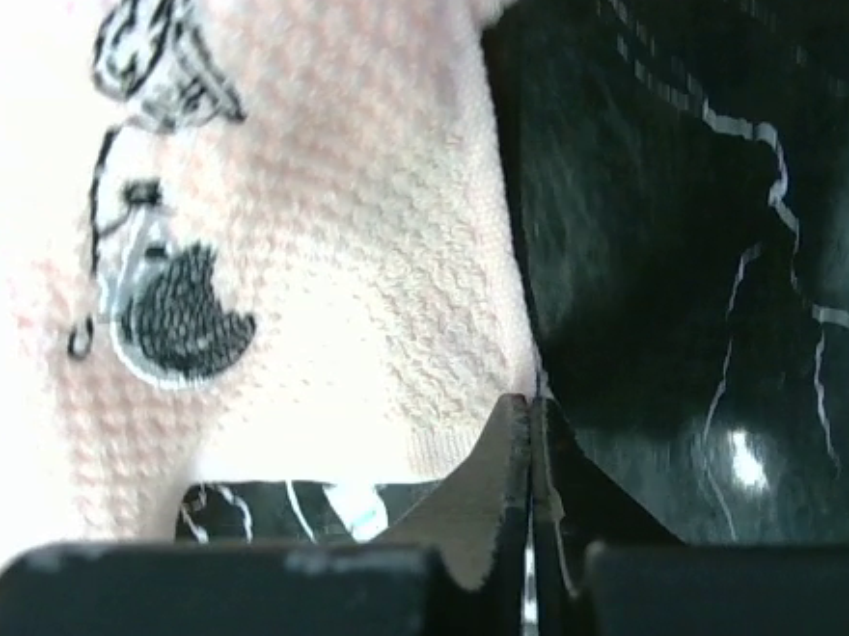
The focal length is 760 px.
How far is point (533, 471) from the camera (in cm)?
10.7
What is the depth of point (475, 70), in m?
0.131
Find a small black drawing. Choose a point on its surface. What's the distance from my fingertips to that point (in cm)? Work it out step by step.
Where the fingertips would meet: at (529, 417), depth ≈ 14.9 cm
Small black drawing: at (155, 291), depth ≈ 13.7 cm
Forward = object depth − fingertip depth = 13.7 − 14.9 = -1.2 cm
Right of the fingertips ≈ -6.8 cm
Down from the fingertips ≈ -2.4 cm
Straight-line distance = √(forward² + right² + down²) = √((-1.2)² + (-6.8)² + (-2.4)²) = 7.3 cm
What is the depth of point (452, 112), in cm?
13.3
